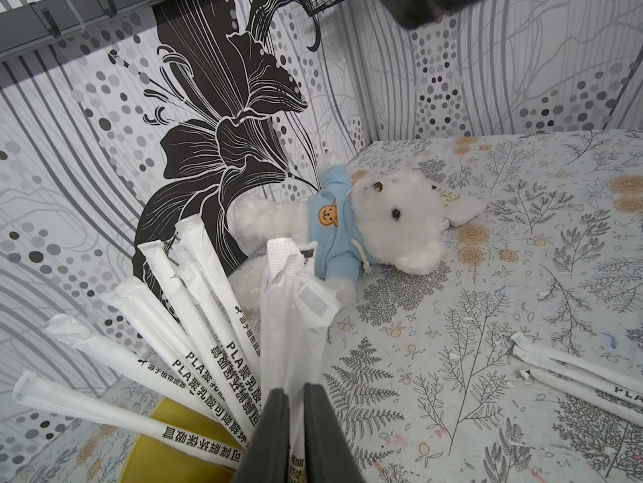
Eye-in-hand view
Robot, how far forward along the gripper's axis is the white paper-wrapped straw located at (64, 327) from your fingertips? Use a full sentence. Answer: The along-axis distance from the fingertips to the white paper-wrapped straw located at (64, 327) works out to 0.057 m.
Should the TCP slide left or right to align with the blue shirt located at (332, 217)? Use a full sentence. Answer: Relative to my fingers, the blue shirt is on my right.
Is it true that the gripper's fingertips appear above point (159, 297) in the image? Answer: No.
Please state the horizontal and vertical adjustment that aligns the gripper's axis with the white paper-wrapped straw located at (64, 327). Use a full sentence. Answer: The in-plane displacement from the gripper axis to the white paper-wrapped straw located at (64, 327) amounts to 0.132 m left and 0.024 m down.
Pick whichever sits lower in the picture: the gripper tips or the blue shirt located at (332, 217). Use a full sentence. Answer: The gripper tips are lower in the picture.
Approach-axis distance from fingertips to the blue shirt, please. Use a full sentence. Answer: Measured along the approach axis, the fingertips are short of the blue shirt by 0.290 m.
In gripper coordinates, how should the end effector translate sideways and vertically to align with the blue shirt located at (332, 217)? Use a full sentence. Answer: The alignment correction needed for the blue shirt located at (332, 217) in the gripper frame is 0.055 m right and 0.053 m down.
